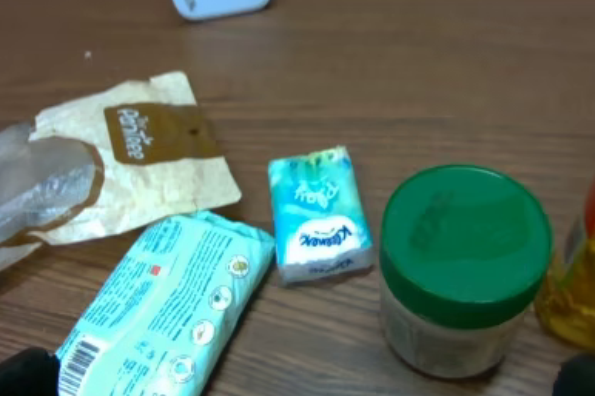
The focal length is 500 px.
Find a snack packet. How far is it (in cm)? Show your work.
Location: (318, 216)
Opposite edges: (275, 223), (360, 206)
Size in pixels = sqrt((360 - 275)^2 + (223 - 206)^2) = 87 px
Real size ≈ 4.8 cm
Depth = focal length * real size / size in pixels = 500 * 4.8 / 87 = 27.6 cm
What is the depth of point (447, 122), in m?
0.348
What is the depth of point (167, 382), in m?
0.229
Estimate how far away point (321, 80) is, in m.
0.389
